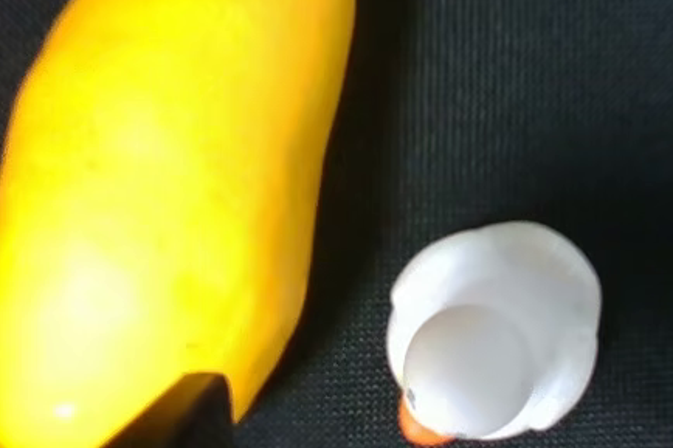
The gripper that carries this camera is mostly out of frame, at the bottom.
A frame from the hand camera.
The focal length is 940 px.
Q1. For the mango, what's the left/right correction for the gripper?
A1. It comes to 56 mm to the left.

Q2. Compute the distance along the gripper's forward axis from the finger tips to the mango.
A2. Around 55 mm to go.

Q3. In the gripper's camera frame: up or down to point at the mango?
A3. Up, as the camera sees it.

